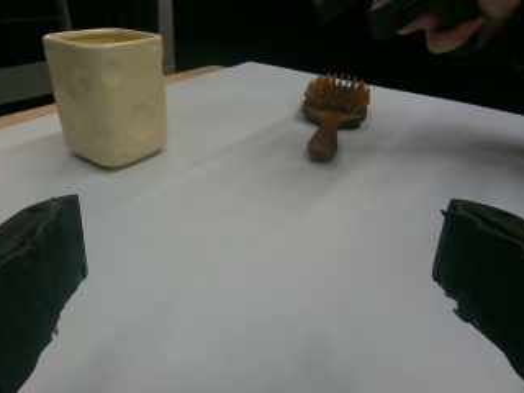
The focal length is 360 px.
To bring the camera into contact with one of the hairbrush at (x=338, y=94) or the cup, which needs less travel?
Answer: The cup
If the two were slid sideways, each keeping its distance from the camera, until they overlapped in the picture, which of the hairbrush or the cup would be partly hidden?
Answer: The hairbrush
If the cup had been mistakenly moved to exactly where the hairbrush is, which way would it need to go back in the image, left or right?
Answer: Left
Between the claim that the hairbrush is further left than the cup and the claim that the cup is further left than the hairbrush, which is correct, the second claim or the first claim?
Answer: The second claim
